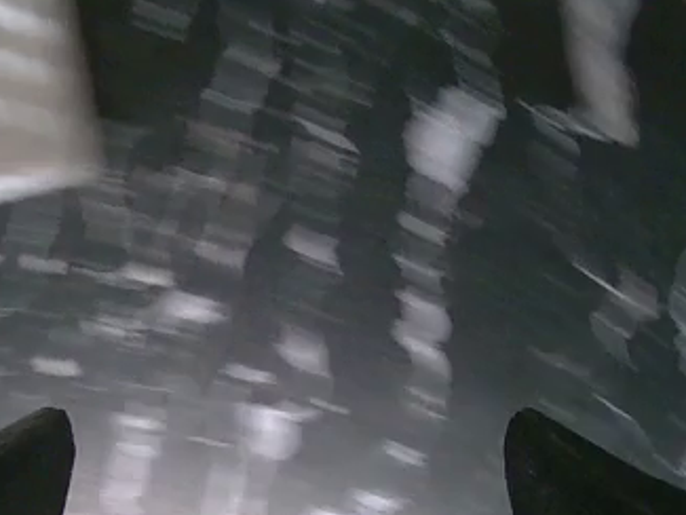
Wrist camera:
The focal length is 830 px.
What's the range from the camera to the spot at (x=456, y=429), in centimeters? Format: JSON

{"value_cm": 25.9}

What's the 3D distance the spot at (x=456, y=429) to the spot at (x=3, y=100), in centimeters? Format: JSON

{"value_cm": 18.5}

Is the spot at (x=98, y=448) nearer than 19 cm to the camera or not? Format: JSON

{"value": false}

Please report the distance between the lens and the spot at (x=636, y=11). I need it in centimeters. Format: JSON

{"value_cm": 24.2}

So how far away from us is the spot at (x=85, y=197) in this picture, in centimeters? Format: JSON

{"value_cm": 28.0}

